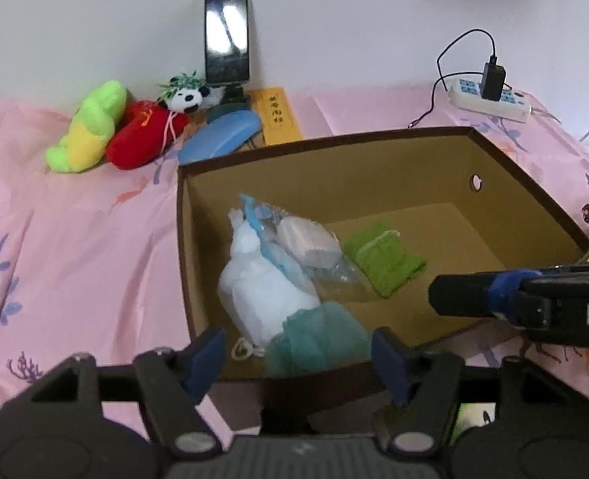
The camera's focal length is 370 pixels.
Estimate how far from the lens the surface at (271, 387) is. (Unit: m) 0.195
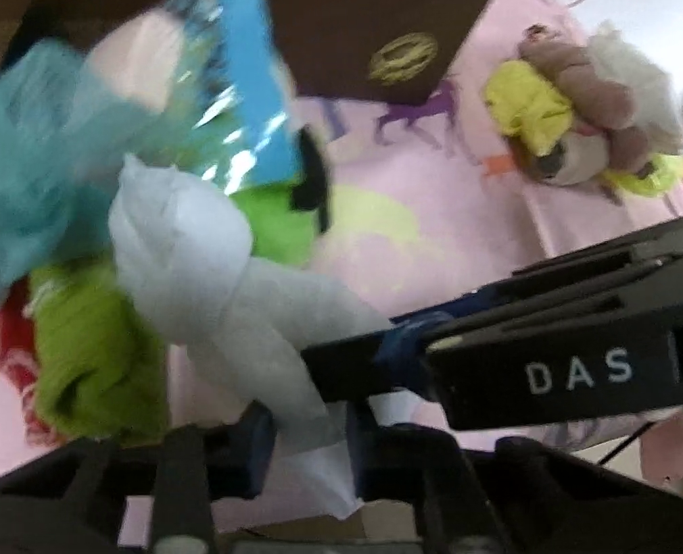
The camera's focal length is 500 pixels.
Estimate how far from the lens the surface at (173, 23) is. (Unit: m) 0.165
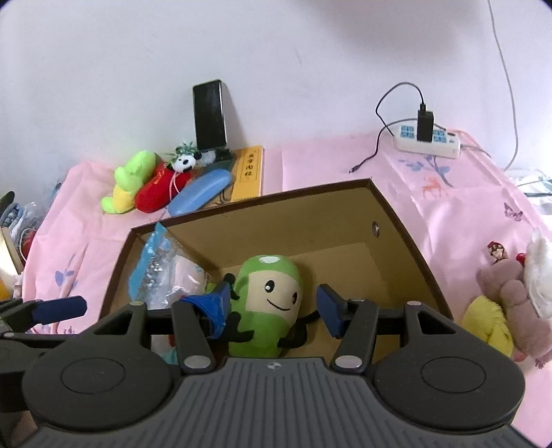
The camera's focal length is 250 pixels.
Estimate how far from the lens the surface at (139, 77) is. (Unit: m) 0.512
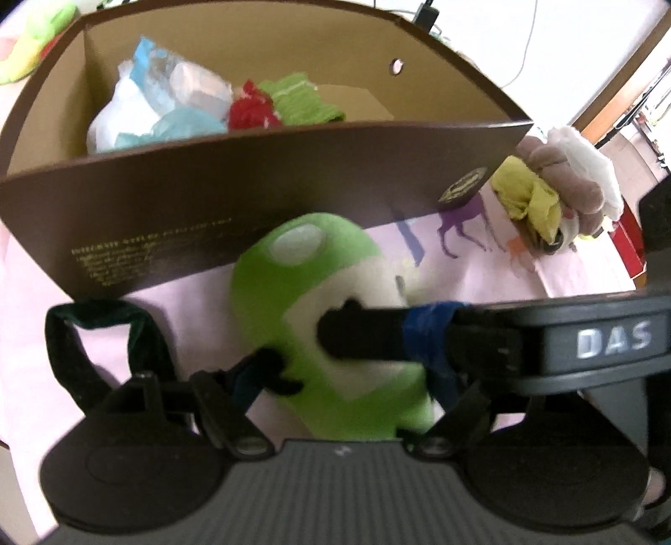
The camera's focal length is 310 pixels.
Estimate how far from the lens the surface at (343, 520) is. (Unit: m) 0.039
